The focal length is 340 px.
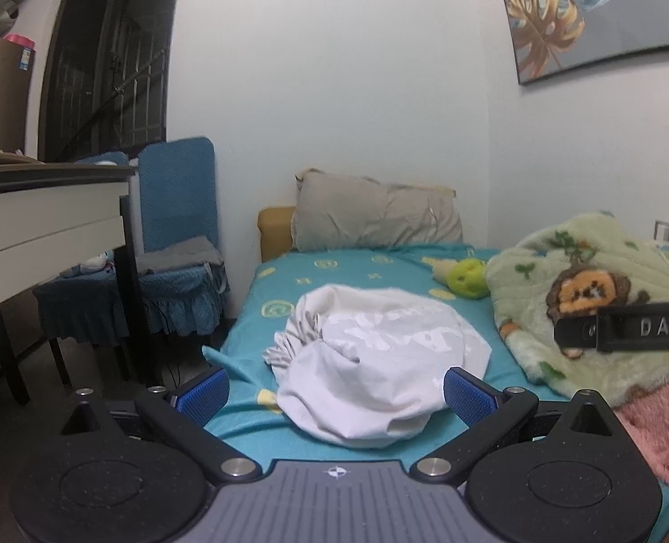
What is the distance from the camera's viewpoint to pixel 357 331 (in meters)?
0.414

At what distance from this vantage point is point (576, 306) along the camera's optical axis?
43.3 centimetres

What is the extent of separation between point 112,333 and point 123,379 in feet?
0.719

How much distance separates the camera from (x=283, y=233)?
1.328 m

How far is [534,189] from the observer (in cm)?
120.5

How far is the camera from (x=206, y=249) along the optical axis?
1259mm

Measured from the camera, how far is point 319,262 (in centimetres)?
113.8

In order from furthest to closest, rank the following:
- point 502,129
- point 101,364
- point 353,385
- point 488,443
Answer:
point 502,129, point 101,364, point 353,385, point 488,443

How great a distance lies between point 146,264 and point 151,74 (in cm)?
101.8

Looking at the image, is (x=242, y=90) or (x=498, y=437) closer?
(x=498, y=437)

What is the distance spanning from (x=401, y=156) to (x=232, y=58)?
920 millimetres

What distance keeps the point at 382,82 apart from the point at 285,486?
5.330 ft

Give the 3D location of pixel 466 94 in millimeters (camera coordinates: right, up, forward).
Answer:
(657, 901, 1414)

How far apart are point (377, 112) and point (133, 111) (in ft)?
3.982

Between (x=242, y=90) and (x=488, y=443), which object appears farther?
(x=242, y=90)

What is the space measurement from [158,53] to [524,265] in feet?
5.929

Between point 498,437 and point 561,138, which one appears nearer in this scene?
point 498,437

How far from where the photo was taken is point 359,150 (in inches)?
56.25

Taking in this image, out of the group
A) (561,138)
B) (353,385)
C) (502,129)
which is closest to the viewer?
(353,385)

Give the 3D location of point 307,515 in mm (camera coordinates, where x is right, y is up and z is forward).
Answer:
(-5, -41, 45)

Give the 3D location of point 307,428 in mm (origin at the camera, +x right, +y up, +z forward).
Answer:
(-30, -169, 333)

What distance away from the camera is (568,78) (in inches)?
33.82

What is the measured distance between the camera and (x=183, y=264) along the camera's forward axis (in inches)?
42.40
